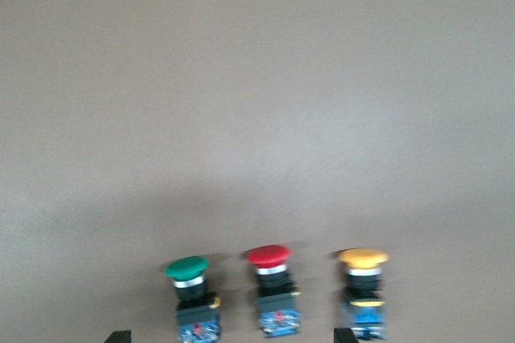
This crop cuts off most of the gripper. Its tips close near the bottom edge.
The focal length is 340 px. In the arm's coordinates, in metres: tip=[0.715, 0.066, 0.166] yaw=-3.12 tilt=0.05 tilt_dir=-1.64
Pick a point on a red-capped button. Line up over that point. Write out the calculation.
Red-capped button: at (266, 257)
Spot straight below the gripper: (241, 262)
Offset right in the image ≈ 0.022 m
Offset up in the image ≈ 0.010 m
Image right, in the arm's axes = (cos(yaw), sin(yaw)) = (cos(-3.12), sin(-3.12)) = (-1.000, -0.022)
Image up, in the arm's axes = (-sin(yaw), cos(yaw)) = (0.022, -1.000)
Move = offset right * image right + offset up * image up = 0.022 * (-1.000, -0.022) + 0.010 * (0.022, -1.000) = (-0.022, -0.010) m
Target = tip + move = (0.715, 0.066) + (-0.022, -0.010) = (0.693, 0.056) m
Length of the move = sqrt((-0.022)^2 + (-0.010)^2) = 0.024 m
Lined up to begin with (within 0.02 m)? 0.024 >= 0.02, so no
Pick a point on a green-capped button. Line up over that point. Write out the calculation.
Green-capped button: at (185, 268)
Spot straight below the gripper: (241, 262)
Offset right in the image ≈ -0.048 m
Offset up in the image ≈ 0.001 m
Image right, in the arm's axes = (cos(yaw), sin(yaw)) = (cos(-3.12), sin(-3.12)) = (-1.000, -0.022)
Image up, in the arm's axes = (-sin(yaw), cos(yaw)) = (0.022, -1.000)
Move = offset right * image right + offset up * image up = -0.048 * (-1.000, -0.022) + 0.001 * (0.022, -1.000) = (0.048, 0.000) m
Target = tip + move = (0.715, 0.066) + (0.048, 0.000) = (0.763, 0.066) m
Length of the move = sqrt(0.048^2 + 0.000^2) = 0.048 m
Lined up to begin with (within 0.02 m)? 0.048 >= 0.02, so no
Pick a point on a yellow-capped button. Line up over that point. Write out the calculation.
Yellow-capped button: at (356, 258)
Spot straight below the gripper: (241, 262)
Offset right in the image ≈ 0.103 m
Offset up in the image ≈ 0.007 m
Image right, in the arm's axes = (cos(yaw), sin(yaw)) = (cos(-3.12), sin(-3.12)) = (-1.000, -0.022)
Image up, in the arm's axes = (-sin(yaw), cos(yaw)) = (0.022, -1.000)
Move = offset right * image right + offset up * image up = 0.103 * (-1.000, -0.022) + 0.007 * (0.022, -1.000) = (-0.103, -0.009) m
Target = tip + move = (0.715, 0.066) + (-0.103, -0.009) = (0.612, 0.057) m
Length of the move = sqrt((-0.103)^2 + (-0.009)^2) = 0.103 m
Lined up to begin with (within 0.02 m)? 0.103 >= 0.02, so no
